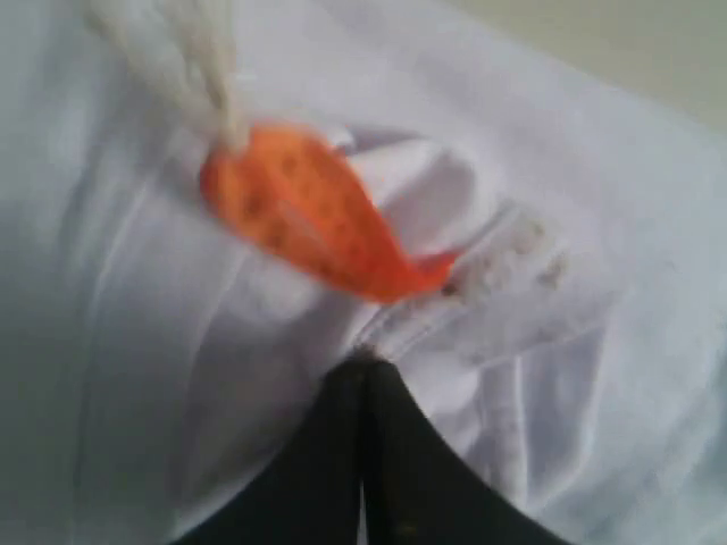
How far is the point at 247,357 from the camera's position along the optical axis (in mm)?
109

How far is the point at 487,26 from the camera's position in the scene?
118 mm

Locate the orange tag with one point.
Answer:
(308,217)

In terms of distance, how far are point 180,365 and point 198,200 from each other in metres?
0.03

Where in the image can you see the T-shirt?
[590,226]

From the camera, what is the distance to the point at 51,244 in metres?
0.10

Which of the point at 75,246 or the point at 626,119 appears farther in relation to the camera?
the point at 626,119

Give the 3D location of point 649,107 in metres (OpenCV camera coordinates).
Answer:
(0.064, -0.033, 0.126)

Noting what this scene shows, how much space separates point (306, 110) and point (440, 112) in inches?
1.09

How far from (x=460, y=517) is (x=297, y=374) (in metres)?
0.05

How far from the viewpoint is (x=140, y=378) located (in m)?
0.10

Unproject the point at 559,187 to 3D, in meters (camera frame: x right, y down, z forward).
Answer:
(0.042, -0.014, 0.121)

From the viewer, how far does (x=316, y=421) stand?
0.09 m

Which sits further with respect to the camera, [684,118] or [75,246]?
[684,118]

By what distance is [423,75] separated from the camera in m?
0.11

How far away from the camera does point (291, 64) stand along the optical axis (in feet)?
0.34

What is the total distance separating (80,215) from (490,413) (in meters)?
0.09

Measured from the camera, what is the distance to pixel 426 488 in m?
0.07
